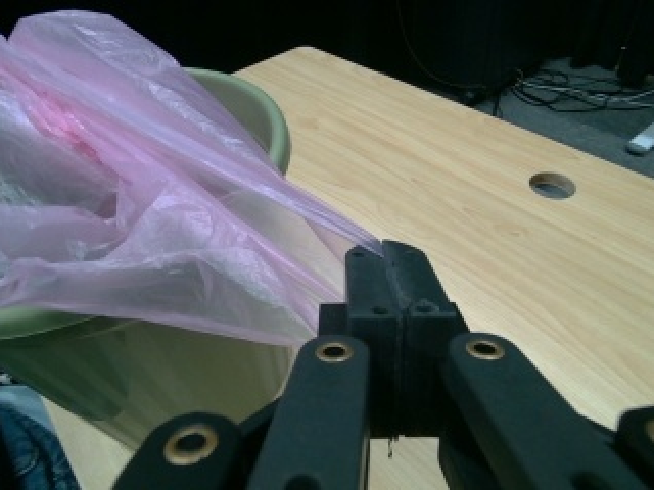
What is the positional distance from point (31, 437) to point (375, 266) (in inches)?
15.44

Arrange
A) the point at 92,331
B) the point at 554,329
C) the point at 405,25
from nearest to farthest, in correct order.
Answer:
1. the point at 92,331
2. the point at 554,329
3. the point at 405,25

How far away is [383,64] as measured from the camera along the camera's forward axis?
185.6 centimetres

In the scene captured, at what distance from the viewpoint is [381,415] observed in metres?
0.082

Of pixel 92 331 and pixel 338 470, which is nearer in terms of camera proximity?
pixel 338 470

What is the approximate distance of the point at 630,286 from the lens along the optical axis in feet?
1.257

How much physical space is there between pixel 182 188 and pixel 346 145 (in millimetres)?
435

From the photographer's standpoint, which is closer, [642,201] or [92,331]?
[92,331]

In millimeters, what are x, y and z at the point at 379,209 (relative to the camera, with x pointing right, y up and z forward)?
(58, 39, 487)

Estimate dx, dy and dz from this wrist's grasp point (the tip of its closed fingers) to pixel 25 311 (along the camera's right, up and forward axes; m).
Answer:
(-0.120, -0.017, 0.049)

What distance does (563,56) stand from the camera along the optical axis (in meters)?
2.124

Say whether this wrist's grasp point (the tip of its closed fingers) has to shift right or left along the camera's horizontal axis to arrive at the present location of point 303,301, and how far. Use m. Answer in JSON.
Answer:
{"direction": "left", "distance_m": 0.021}

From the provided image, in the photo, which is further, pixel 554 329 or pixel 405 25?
pixel 405 25

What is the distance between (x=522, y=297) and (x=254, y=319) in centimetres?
30.9

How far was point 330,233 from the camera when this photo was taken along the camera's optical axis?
143mm

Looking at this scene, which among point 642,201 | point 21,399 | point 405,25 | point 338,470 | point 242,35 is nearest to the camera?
point 338,470

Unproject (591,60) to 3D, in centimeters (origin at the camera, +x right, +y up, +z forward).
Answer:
(127.1, 88.9, 206.8)

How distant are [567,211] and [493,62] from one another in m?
1.512

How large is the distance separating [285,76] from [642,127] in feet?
5.315

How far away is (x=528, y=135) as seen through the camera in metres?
0.565

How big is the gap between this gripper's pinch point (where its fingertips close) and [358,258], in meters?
0.006

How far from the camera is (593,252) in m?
0.416

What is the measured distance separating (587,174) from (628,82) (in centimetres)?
188.0

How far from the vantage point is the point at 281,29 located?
5.349ft

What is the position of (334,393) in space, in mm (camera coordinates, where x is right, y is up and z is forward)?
(1, -20, 61)

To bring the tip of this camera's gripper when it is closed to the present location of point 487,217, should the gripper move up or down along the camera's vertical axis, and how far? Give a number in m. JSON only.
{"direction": "up", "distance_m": 0.036}

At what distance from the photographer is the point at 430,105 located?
0.639 m
